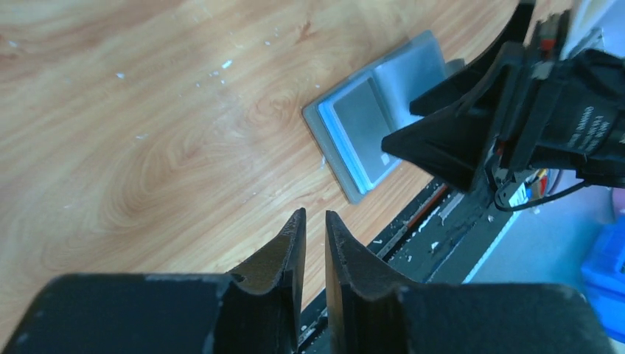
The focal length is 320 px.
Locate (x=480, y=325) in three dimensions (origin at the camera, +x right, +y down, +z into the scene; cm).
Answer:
(1.6, 1.4, 3.1)

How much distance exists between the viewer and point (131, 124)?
0.208 m

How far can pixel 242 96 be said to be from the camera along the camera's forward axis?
0.244 m

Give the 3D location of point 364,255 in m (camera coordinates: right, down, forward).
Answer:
(0.013, 0.022, 0.093)

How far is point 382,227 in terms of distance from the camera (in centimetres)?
33.5

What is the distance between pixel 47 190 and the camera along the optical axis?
0.618 feet

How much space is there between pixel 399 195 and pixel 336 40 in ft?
0.552

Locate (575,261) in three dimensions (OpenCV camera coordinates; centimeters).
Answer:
(49.6, 15.6, 60.6)

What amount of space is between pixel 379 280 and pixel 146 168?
19.5cm

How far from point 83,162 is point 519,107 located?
0.852 feet

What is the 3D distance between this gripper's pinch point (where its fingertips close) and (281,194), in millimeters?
124

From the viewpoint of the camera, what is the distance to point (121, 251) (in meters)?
0.212

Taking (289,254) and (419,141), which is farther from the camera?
(419,141)

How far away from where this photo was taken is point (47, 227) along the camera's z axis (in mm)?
190

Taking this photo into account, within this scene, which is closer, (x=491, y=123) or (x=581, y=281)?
(x=491, y=123)

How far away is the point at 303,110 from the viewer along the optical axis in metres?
0.270

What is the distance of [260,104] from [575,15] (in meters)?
0.204

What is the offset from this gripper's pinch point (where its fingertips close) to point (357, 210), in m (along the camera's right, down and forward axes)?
(0.040, 0.013, 0.164)

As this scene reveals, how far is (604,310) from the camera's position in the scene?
62.2cm

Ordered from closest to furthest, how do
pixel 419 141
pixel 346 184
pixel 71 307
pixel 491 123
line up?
1. pixel 71 307
2. pixel 491 123
3. pixel 419 141
4. pixel 346 184

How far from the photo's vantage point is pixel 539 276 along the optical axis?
0.532 m

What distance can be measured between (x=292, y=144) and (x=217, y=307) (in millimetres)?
243

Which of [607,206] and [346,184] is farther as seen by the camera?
[607,206]

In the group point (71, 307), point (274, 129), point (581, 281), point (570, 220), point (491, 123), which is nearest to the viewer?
point (71, 307)

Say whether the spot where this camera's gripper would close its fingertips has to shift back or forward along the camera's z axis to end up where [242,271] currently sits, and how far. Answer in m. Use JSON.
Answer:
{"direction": "back", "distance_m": 0.071}

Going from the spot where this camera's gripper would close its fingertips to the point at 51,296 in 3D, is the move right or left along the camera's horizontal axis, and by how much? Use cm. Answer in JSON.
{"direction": "left", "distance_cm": 2.6}

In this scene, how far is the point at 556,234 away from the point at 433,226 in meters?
0.334
